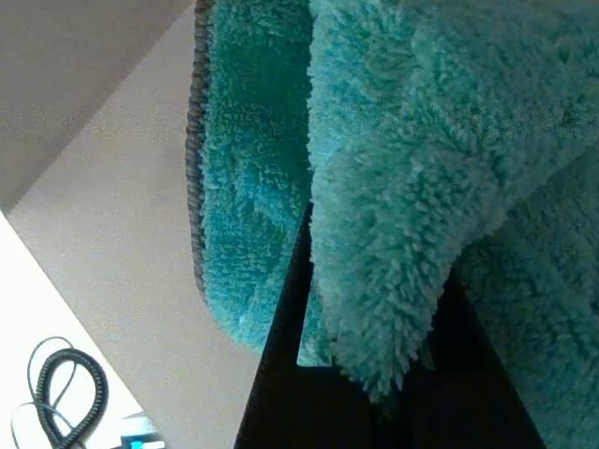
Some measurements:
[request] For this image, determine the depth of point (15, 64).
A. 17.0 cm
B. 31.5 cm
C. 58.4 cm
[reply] A. 17.0 cm
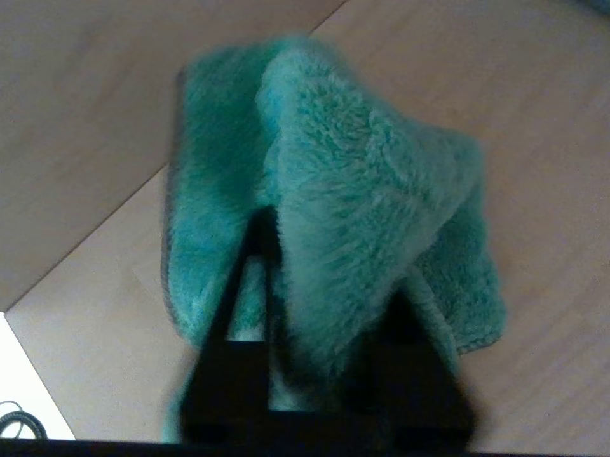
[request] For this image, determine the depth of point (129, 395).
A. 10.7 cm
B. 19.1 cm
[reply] B. 19.1 cm
